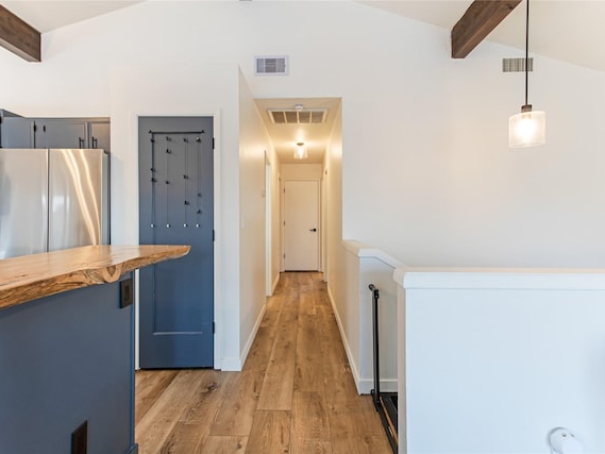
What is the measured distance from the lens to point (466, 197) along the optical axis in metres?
2.91

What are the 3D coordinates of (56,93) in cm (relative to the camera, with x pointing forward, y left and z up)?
(297, 241, 131)

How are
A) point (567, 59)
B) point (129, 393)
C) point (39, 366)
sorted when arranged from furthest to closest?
point (567, 59)
point (129, 393)
point (39, 366)

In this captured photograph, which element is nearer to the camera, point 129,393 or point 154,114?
point 129,393

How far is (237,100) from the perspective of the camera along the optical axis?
238 centimetres

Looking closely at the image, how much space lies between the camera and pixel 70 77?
2951 millimetres

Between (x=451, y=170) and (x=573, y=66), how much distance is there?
1.48 metres

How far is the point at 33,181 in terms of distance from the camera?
230 centimetres

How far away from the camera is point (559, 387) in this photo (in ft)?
3.77

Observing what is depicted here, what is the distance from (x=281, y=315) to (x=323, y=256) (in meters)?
2.41

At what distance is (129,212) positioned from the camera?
239cm

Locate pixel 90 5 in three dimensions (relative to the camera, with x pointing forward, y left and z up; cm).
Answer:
(274, 192, 201)

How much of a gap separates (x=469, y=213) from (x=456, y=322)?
208 centimetres

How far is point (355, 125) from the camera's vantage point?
291cm

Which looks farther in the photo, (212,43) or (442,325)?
(212,43)

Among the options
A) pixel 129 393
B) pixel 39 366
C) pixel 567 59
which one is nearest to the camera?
pixel 39 366

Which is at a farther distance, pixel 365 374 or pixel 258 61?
pixel 258 61

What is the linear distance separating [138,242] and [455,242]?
9.29 ft

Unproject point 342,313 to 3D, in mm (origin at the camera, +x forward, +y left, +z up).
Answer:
(2950, -397, -843)

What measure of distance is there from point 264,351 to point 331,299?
5.52 ft

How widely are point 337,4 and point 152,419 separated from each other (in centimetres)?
363

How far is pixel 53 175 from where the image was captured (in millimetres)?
2295

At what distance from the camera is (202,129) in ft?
7.88
